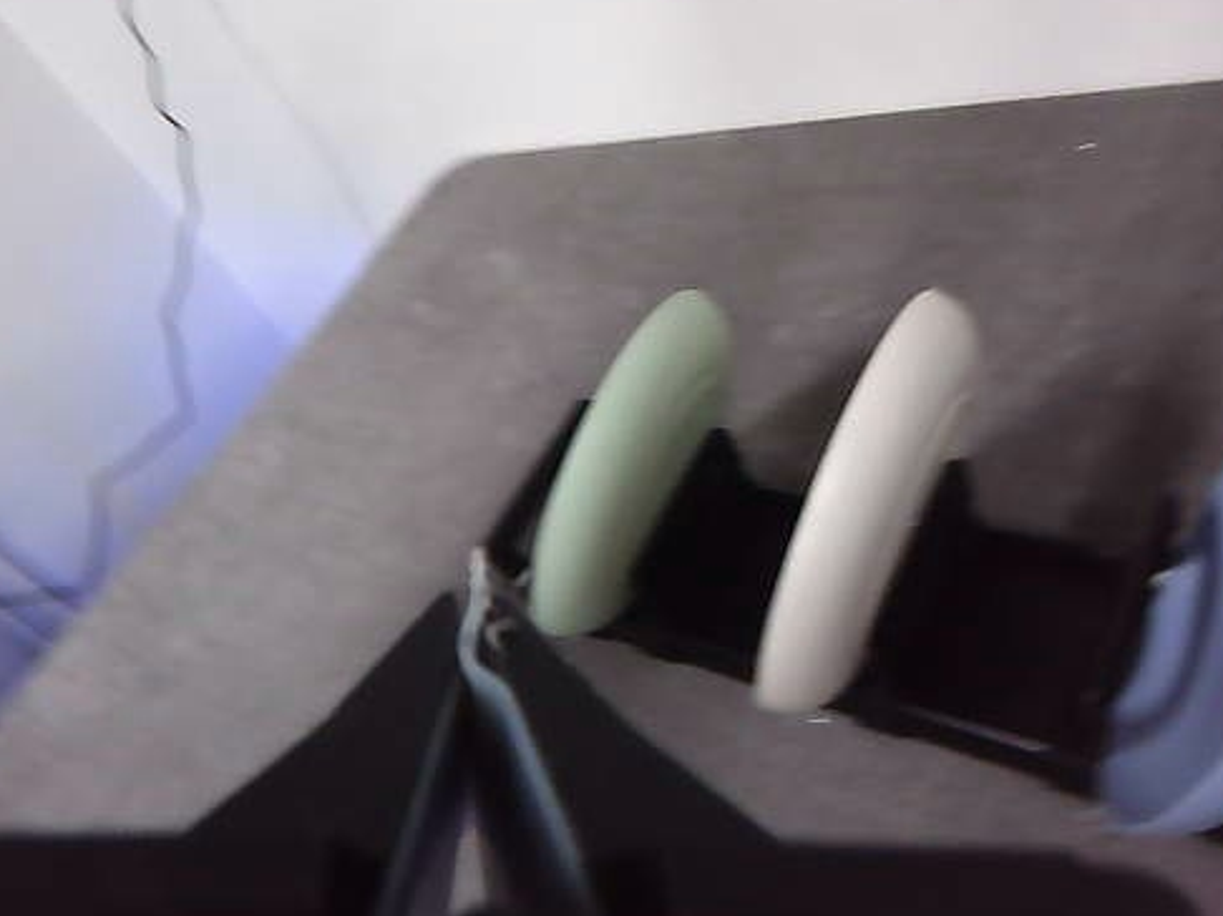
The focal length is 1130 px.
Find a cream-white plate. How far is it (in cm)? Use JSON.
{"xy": [869, 494], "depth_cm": 43.9}
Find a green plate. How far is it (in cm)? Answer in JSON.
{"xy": [630, 459], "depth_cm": 55.1}
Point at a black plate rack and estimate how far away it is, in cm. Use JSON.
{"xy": [985, 595], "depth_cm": 56.0}
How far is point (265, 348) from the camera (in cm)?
161.5
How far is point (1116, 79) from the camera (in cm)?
75.0
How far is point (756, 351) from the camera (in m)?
0.77
